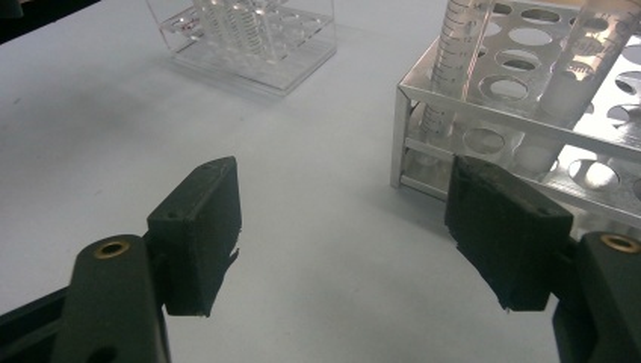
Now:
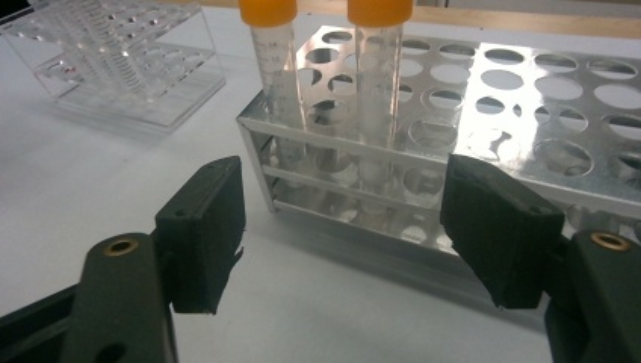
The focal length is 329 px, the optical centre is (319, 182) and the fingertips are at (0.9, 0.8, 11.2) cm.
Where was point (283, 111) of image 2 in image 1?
[453, 81]
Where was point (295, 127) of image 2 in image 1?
[462, 100]
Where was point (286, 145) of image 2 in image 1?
[438, 119]
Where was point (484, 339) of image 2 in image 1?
out of view
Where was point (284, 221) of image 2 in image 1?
[408, 198]
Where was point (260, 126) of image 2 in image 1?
[423, 95]
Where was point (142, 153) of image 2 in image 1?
[258, 113]
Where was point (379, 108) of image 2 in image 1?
[579, 88]
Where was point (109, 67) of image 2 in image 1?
[235, 25]
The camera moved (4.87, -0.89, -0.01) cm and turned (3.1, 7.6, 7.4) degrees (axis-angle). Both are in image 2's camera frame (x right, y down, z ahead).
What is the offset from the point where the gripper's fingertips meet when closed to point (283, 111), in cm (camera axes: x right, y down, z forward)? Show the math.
In image 1: (453, 81)
Lens distortion: small
Corrected for the turn = (453, 81) rotated by (-3.1, -7.6, -7.4) degrees = (391, 91)
Disparity in x = 391 − 283 = 108 px
Pixels from centre = 391 − 319 = 72 px
Depth = (focal length × move right − pixels from centre × move ahead) ÷ disparity = (329 × 4.87 − 72 × (-0.01)) ÷ 108 = (1602.23 − (-0.72)) ÷ 108 = 1602.95 ÷ 108 = 14.8 cm
Right of the camera = (x − centre x) × depth ÷ focal length = (283 − 319) × 14.8 ÷ 329 = -1.6 cm
Down from the camera = (y − centre y) × depth ÷ focal length = (111 − 182) × 14.8 ÷ 329 = -3.2 cm
From the fingertips = (right, down, depth) − fingertips = (-1.6, -3.2, 14.8) − (0.9, 0.8, 11.2) = (-2.5, -4.0, 3.6) cm
Between the fingers? no
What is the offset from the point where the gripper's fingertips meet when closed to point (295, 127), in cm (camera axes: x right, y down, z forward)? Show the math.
In image 1: (462, 100)
Lens distortion: small
Corrected for the turn = (462, 100) rotated by (-3.1, -7.6, -7.4) degrees = (402, 108)
Disparity in x = 402 − 295 = 107 px
Pixels from centre = 402 − 319 = 83 px
Depth = (focal length × move right − pixels from centre × move ahead) ÷ disparity = (329 × 4.87 − 83 × (-0.01)) ÷ 107 = (1602.23 − (-0.83)) ÷ 107 = 1603.06 ÷ 107 = 15.0 cm
Right of the camera = (x − centre x) × depth ÷ focal length = (295 − 319) × 15.0 ÷ 329 = -1.1 cm
Down from the camera = (y − centre y) × depth ÷ focal length = (127 − 182) × 15.0 ÷ 329 = -2.5 cm
From the fingertips = (right, down, depth) − fingertips = (-1.1, -2.5, 15.0) − (0.9, 0.8, 11.2) = (-2.0, -3.3, 3.8) cm
Between the fingers? no
